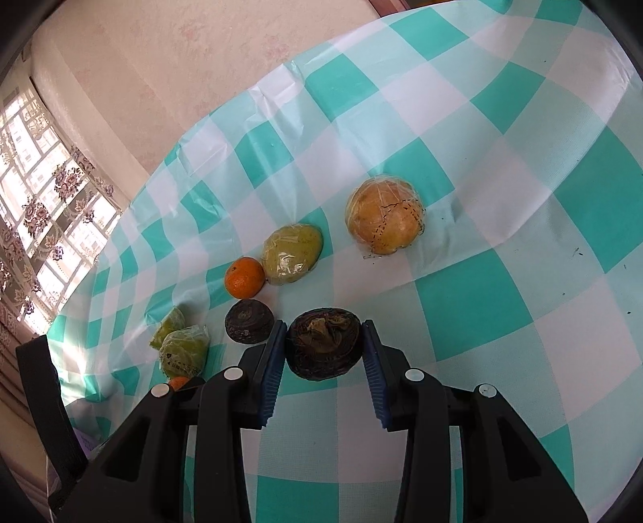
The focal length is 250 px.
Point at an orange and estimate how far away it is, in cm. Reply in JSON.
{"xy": [244, 278], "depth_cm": 21.9}
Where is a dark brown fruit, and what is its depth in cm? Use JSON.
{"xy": [324, 342], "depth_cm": 10.6}
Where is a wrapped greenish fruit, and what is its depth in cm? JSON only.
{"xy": [291, 254], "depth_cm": 20.8}
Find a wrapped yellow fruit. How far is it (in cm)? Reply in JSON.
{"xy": [386, 217], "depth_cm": 15.8}
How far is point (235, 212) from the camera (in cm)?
27.4
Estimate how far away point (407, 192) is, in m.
0.158
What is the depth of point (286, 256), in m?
0.209
